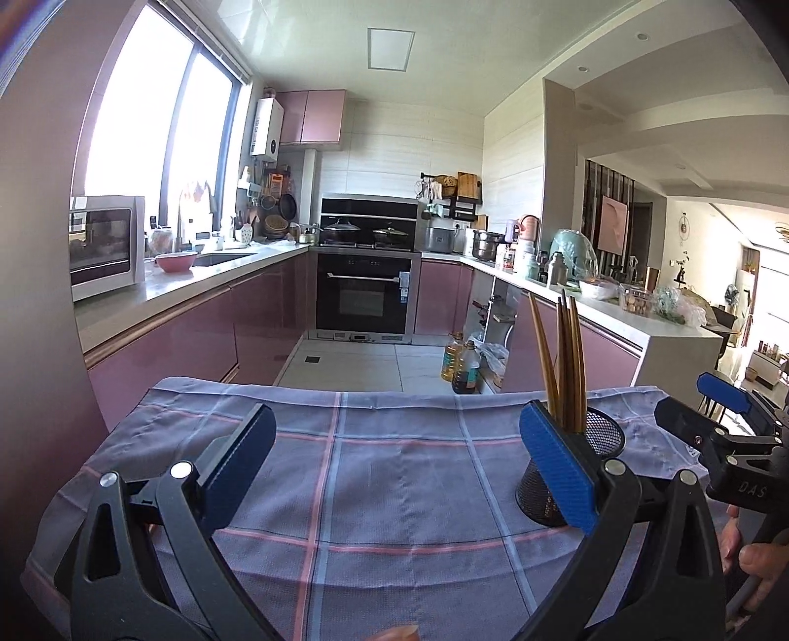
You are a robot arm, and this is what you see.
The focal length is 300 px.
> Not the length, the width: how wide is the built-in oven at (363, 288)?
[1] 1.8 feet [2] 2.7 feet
2
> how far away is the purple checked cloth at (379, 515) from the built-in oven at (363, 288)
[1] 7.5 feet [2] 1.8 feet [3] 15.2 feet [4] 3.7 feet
1
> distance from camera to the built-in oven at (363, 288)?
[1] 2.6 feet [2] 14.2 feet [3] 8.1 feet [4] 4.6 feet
3
